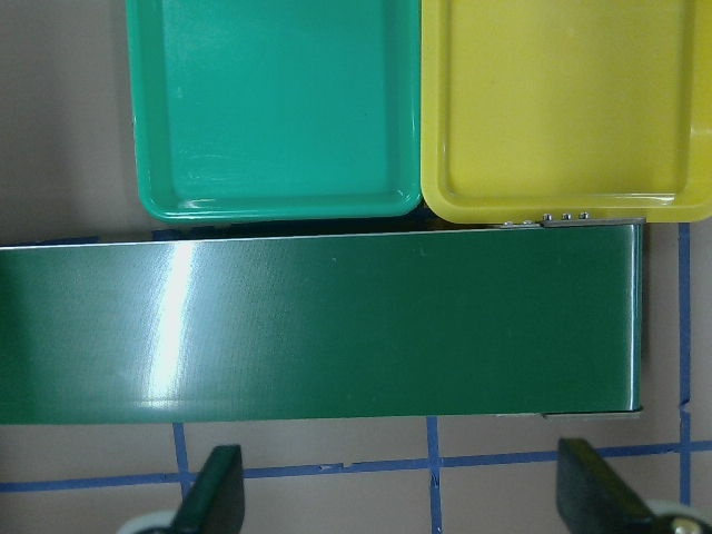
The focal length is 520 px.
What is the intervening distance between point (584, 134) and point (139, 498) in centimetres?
54.7

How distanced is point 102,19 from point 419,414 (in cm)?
44.4

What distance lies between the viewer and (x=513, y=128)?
461mm

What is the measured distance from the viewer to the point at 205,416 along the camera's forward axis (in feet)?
1.396

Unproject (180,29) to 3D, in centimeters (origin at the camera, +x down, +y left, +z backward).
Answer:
(-21.1, 15.8, -45.9)

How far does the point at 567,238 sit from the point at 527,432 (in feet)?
0.661

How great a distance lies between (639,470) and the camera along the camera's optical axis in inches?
19.43

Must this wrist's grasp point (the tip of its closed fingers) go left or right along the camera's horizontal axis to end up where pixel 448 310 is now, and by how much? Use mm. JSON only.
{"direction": "right", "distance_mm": 60}

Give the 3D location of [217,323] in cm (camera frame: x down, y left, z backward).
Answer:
(4.5, 11.3, -41.7)

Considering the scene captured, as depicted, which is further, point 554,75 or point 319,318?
point 554,75

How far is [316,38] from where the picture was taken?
1.499 ft

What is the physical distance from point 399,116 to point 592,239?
192mm

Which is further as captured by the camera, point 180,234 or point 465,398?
point 180,234

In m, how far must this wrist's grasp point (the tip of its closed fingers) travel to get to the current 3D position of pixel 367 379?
0.260

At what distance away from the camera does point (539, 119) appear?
0.460 m

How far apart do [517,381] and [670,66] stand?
0.306m

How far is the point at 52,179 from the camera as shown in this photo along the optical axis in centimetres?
48.0

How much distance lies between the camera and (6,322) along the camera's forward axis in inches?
16.61

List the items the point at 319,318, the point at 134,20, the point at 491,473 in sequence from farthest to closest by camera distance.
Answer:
the point at 491,473, the point at 134,20, the point at 319,318

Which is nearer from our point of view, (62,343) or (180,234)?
(62,343)

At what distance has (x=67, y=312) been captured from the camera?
420 millimetres

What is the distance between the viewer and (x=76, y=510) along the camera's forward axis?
1.692 feet

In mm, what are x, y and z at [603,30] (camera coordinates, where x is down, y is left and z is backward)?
(-206, -214, -449)

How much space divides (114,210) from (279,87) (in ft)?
0.630

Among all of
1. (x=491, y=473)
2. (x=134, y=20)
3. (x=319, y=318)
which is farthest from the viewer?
(x=491, y=473)

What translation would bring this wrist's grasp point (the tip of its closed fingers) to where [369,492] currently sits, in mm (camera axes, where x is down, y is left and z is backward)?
(161, 0, -343)

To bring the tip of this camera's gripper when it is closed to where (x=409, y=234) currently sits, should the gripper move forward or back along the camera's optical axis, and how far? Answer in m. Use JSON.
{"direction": "forward", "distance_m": 0.243}
